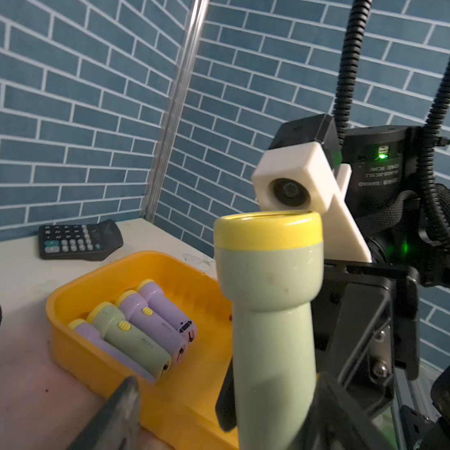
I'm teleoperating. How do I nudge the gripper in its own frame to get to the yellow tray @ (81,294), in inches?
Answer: Left 8 in / down 6 in / forward 9 in.
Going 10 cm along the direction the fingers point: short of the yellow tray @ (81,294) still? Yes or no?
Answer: Yes.
